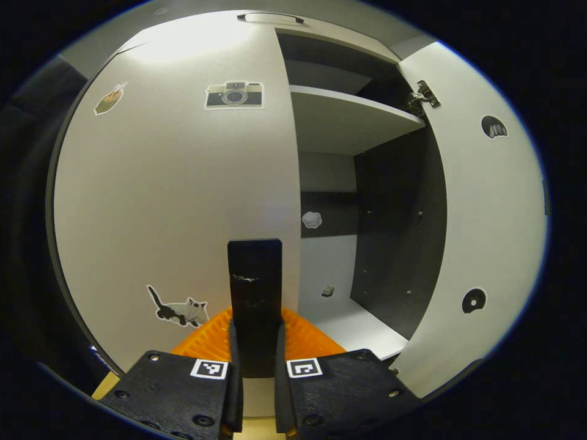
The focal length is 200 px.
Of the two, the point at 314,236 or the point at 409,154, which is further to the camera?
the point at 314,236

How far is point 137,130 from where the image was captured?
107mm

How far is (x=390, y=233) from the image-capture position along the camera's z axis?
0.359 meters

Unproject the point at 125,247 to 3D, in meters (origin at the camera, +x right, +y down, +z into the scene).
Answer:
(-0.131, 0.025, 0.111)

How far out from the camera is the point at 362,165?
42.7 centimetres

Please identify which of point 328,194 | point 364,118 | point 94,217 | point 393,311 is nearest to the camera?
point 94,217

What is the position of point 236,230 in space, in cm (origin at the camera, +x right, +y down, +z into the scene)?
(-4.0, 0.9, 13.5)

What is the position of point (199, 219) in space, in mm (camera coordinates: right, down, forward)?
(-66, -1, 127)

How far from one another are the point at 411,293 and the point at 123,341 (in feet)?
1.414

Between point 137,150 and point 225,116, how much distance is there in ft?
0.257

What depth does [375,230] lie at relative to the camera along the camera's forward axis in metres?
0.408

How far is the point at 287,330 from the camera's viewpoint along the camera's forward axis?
105 millimetres

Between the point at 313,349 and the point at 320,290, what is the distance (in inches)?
16.71

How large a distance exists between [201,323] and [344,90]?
1.802ft

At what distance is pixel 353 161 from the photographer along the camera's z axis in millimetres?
460

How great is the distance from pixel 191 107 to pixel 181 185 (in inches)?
3.04

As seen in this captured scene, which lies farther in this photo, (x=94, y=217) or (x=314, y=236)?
(x=314, y=236)

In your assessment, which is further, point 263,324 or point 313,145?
point 313,145

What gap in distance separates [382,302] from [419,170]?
30.9 cm

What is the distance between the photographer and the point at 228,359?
69 millimetres

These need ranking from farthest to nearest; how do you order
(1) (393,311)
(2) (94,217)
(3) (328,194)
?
(3) (328,194)
(1) (393,311)
(2) (94,217)

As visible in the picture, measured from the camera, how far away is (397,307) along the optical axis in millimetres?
317

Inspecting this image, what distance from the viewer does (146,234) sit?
116mm
